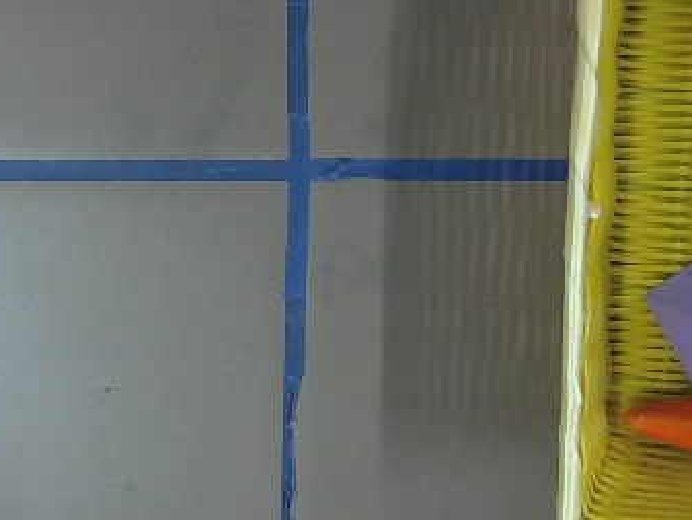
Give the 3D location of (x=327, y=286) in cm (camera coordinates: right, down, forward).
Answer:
(-0.9, 1.3, 46.2)

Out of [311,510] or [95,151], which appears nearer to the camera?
[95,151]

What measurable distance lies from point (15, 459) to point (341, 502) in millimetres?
166

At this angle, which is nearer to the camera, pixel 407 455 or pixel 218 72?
pixel 218 72

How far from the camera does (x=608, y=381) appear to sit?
465mm

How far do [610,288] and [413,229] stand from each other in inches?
3.73

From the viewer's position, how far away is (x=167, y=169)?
445 millimetres

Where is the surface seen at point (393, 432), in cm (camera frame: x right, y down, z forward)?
(2.3, 8.5, 47.9)

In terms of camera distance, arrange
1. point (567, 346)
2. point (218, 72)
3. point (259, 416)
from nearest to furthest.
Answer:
1. point (567, 346)
2. point (218, 72)
3. point (259, 416)

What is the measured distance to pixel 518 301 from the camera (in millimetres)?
472

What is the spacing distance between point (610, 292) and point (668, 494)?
0.305ft

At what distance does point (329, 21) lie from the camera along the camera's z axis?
43.9 centimetres

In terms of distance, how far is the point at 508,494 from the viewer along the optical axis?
0.490 m

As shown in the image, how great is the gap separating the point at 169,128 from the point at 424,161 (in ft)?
0.396

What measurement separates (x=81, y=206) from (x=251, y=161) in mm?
84

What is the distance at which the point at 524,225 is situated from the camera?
465mm

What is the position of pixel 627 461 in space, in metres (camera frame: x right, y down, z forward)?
(0.128, 0.093, 0.457)

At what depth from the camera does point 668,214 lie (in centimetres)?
46.0

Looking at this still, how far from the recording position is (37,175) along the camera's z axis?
0.440 meters

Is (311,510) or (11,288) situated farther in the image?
(311,510)

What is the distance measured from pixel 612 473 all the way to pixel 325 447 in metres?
0.133

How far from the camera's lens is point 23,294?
45.0 cm

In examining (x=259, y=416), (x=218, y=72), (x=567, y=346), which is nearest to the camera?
(x=567, y=346)
